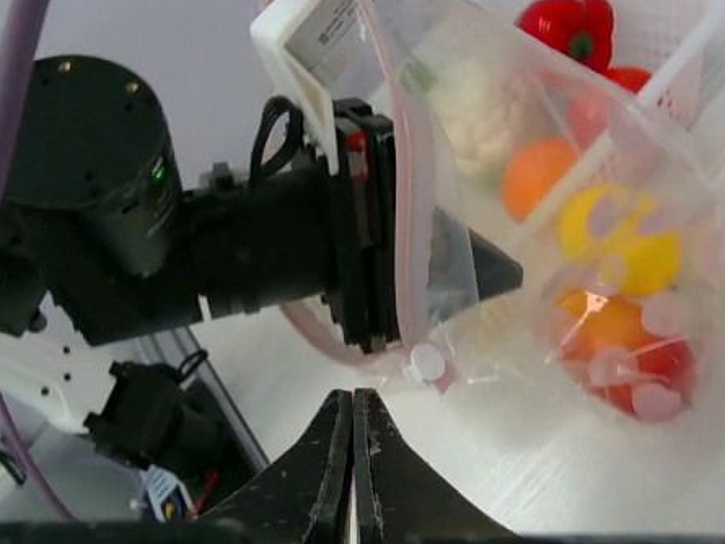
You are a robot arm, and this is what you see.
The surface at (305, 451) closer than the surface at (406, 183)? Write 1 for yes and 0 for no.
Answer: 1
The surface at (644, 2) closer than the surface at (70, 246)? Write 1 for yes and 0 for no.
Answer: 0
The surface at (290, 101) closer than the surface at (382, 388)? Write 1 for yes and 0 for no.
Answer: 1
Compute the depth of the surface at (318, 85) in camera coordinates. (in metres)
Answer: Approximately 0.232 meters.
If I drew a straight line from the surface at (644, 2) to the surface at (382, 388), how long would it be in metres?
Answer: Approximately 0.369 meters.
